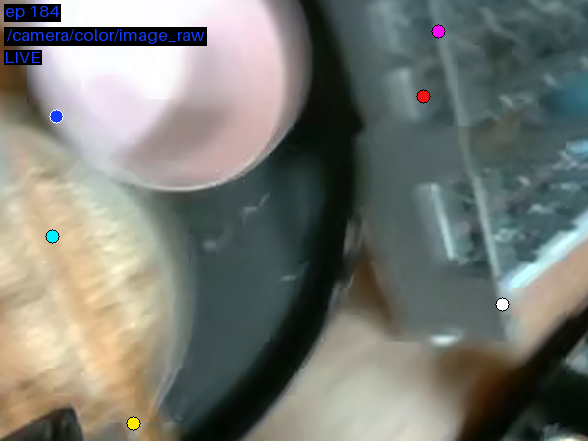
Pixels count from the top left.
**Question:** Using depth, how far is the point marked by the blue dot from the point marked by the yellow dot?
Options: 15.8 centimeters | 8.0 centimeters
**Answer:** 15.8 centimeters

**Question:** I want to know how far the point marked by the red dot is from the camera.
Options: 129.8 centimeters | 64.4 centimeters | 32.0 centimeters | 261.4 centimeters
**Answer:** 32.0 centimeters

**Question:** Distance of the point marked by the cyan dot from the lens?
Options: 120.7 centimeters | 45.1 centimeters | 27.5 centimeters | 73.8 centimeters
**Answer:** 27.5 centimeters

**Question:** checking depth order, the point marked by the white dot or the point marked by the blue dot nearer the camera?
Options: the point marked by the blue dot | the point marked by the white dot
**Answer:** the point marked by the blue dot

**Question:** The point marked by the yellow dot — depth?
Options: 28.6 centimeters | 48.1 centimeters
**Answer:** 28.6 centimeters

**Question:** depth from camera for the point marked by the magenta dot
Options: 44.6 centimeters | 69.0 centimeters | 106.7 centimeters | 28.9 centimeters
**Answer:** 28.9 centimeters

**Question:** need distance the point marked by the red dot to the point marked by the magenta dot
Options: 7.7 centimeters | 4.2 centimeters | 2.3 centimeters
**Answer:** 4.2 centimeters

